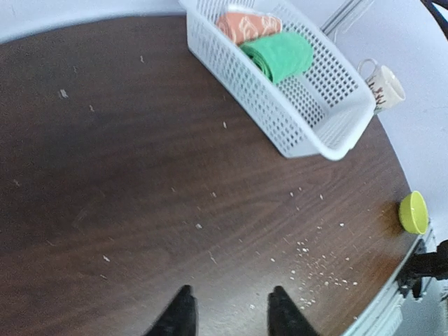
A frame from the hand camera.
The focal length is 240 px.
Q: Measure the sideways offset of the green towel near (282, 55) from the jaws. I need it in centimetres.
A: Right 8.6 centimetres.
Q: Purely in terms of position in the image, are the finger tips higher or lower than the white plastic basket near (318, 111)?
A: Lower.
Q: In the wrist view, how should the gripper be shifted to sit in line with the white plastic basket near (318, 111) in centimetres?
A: Right 17.9 centimetres, up 1.9 centimetres.
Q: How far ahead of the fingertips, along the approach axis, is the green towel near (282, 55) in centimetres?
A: About 35.4 centimetres.
